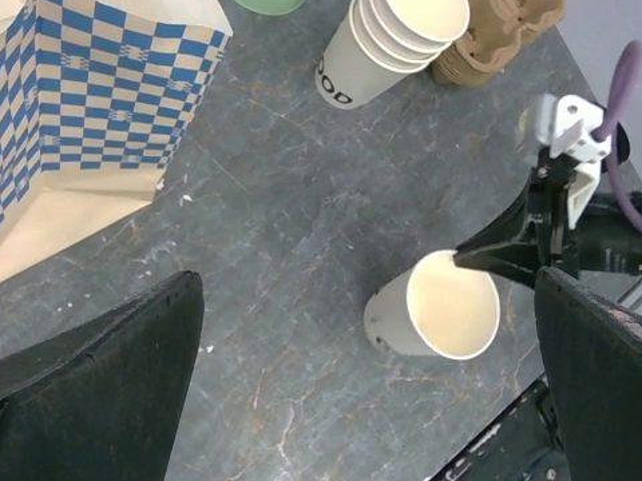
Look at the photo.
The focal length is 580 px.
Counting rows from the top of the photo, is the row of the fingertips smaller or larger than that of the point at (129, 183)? larger
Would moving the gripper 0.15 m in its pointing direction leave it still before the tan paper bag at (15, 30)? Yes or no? no
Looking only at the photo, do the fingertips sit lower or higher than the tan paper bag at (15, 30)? lower
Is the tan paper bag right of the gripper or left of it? left
